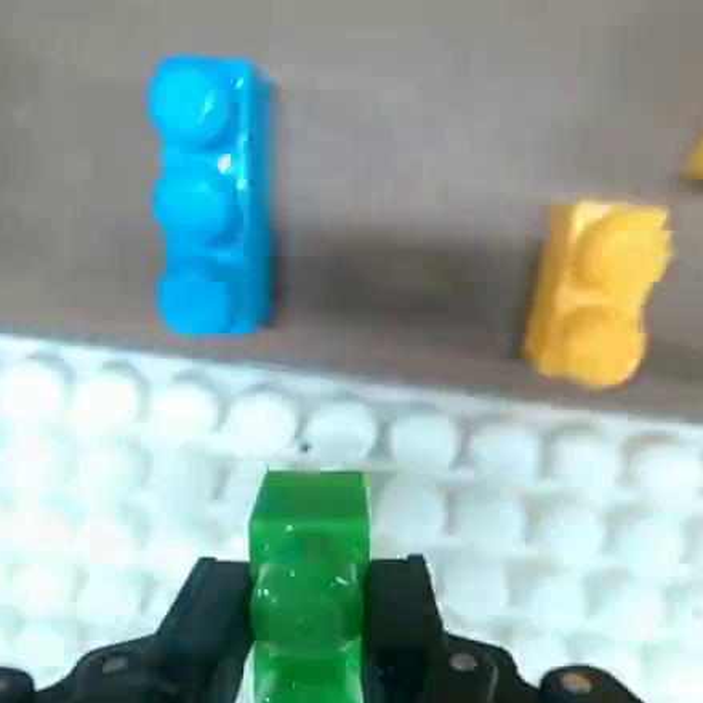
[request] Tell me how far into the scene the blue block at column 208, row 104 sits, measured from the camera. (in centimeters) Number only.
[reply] 19.4
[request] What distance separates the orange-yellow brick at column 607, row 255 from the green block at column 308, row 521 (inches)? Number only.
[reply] 5.4
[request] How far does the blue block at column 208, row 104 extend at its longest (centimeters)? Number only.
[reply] 8.9
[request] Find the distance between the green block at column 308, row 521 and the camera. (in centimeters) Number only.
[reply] 13.4
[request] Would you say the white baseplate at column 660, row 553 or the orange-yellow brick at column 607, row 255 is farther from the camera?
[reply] white baseplate
